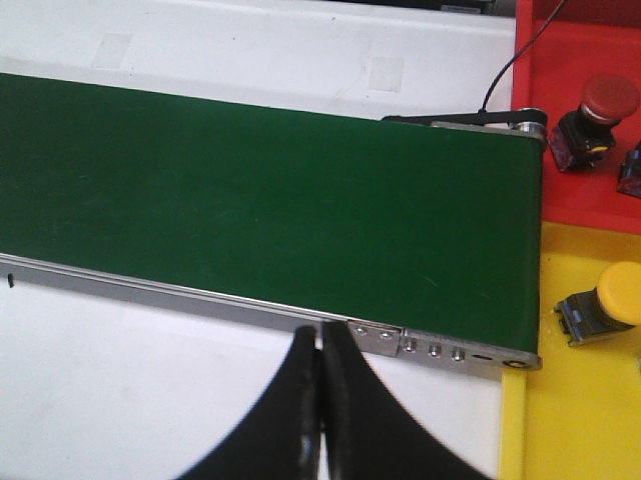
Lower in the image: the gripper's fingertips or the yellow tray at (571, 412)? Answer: the yellow tray at (571, 412)
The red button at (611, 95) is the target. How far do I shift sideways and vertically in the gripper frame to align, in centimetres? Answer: right: 19.8 cm, up: 3.7 cm
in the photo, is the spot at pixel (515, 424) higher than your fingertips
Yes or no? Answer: no
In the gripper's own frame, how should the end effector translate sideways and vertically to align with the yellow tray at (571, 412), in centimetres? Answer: right: 16.4 cm, down: 15.9 cm
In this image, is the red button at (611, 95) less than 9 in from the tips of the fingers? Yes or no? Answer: no
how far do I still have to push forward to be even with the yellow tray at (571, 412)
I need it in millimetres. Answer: 169 mm
